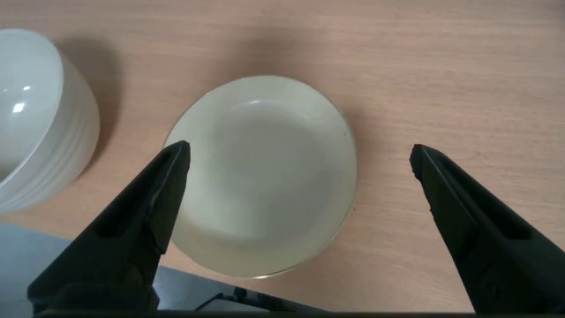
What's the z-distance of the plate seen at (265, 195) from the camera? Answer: Approx. 8.3 inches.
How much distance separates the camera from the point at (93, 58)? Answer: Approx. 11.7 inches.
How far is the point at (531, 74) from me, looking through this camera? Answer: Approx. 8.3 inches.
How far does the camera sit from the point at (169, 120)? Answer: Approx. 9.8 inches.
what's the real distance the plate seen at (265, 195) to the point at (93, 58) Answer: Approx. 9.5 inches.
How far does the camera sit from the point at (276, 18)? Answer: Approx. 10.8 inches.
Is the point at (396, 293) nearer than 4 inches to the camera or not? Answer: No.
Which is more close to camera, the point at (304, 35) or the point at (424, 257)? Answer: The point at (424, 257).
